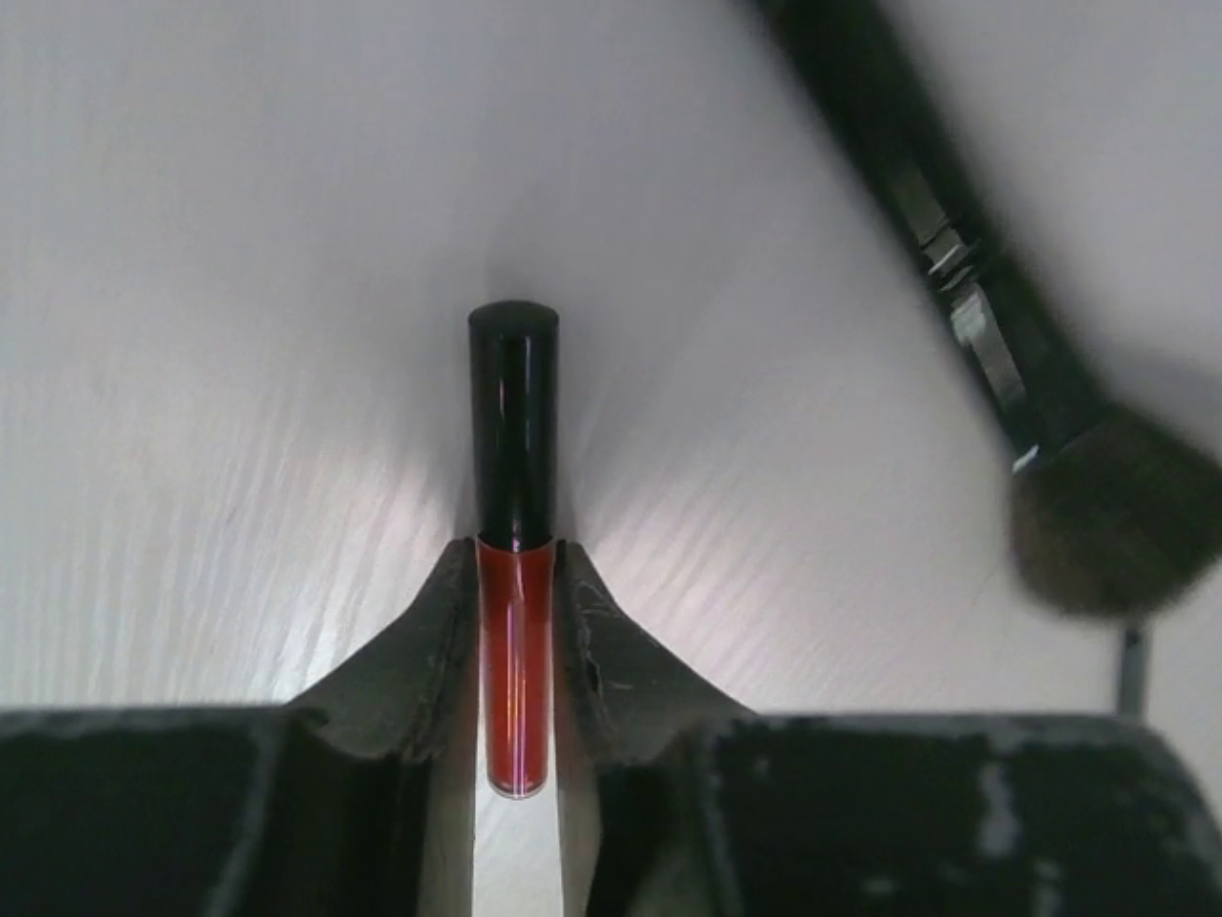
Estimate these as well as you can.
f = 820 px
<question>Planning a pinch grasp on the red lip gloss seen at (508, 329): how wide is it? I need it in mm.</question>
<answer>Best guess: 12 mm.</answer>
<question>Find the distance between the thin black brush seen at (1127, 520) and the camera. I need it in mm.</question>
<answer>Around 127 mm.</answer>
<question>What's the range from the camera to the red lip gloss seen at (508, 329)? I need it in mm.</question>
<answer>Estimated at 118 mm.</answer>
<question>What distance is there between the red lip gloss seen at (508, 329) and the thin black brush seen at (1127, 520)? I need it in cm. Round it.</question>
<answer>About 10 cm.</answer>
